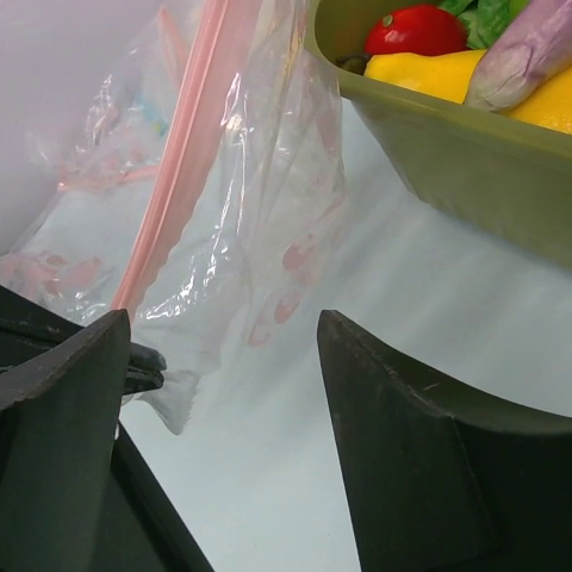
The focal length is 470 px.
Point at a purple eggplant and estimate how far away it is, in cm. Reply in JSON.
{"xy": [554, 32], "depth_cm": 18.4}
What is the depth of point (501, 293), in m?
0.308
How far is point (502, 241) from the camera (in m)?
0.315
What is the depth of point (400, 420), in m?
0.078
